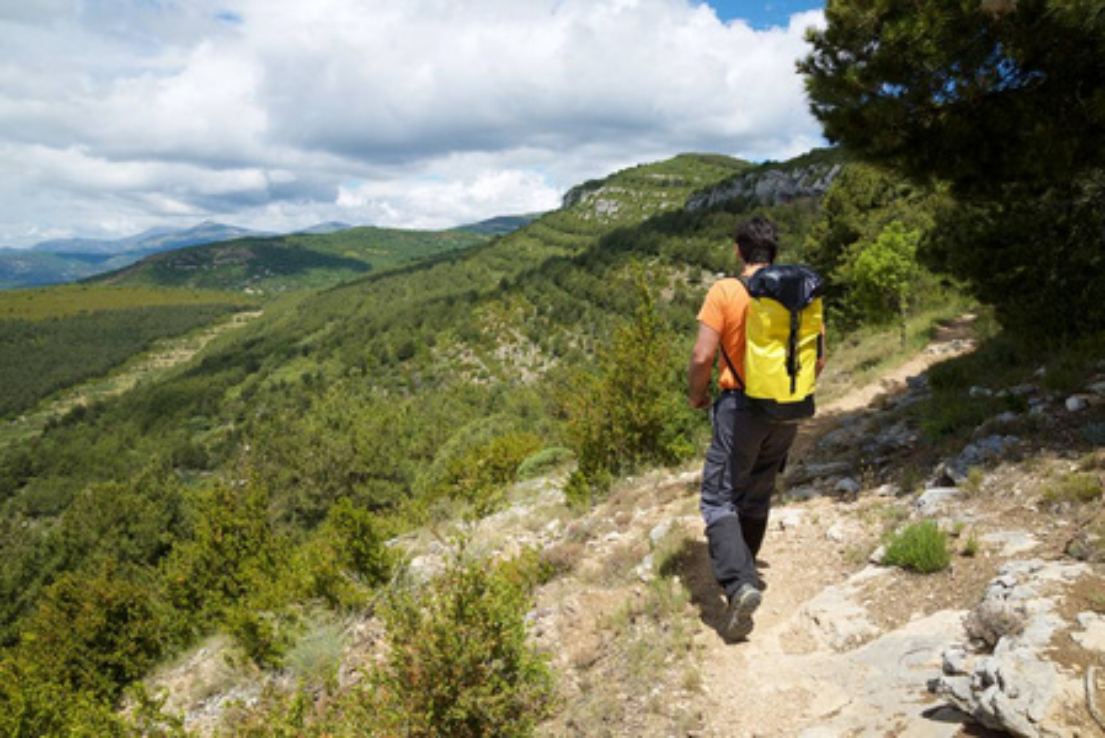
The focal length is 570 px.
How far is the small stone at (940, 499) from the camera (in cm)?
491.0
